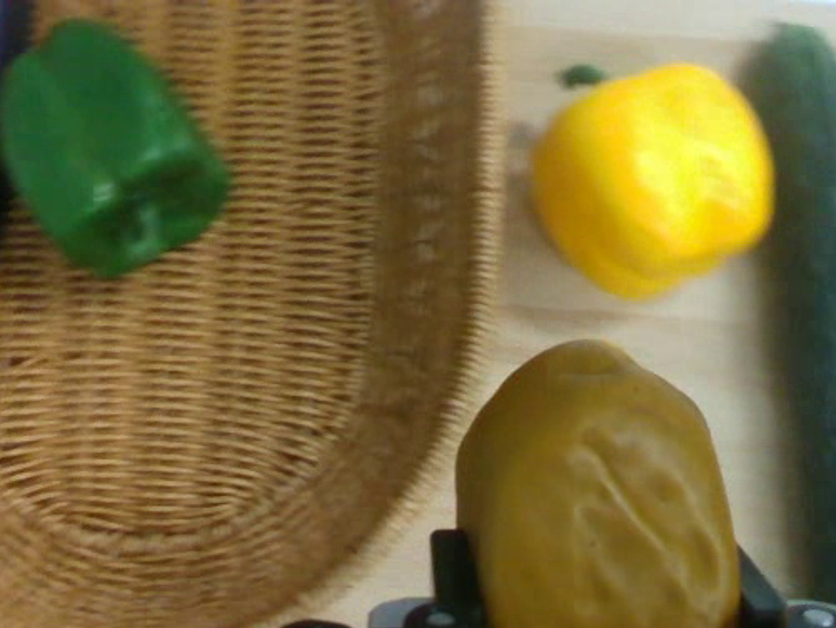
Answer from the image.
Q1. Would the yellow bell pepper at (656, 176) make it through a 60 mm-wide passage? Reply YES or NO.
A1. NO

